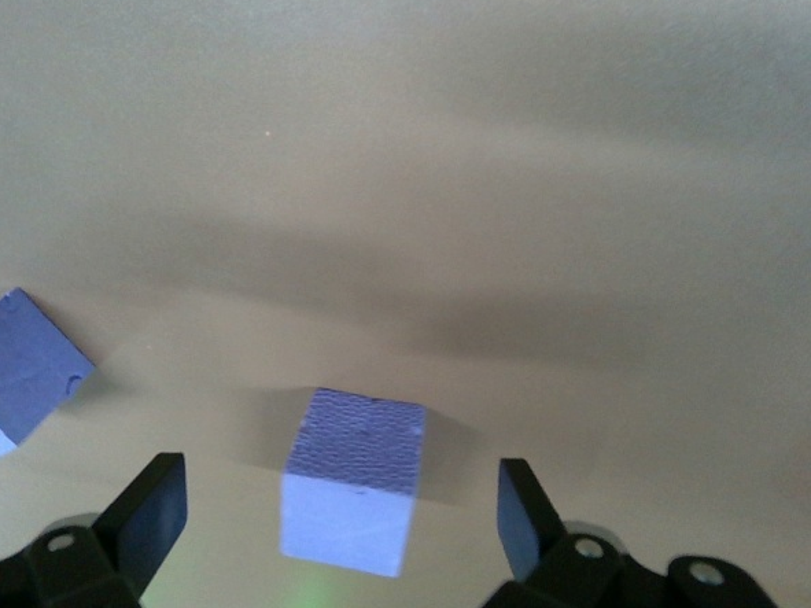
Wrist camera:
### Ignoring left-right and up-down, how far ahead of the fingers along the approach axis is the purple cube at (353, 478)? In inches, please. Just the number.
2.6

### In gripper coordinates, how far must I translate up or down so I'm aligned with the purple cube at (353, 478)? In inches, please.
1.1 down

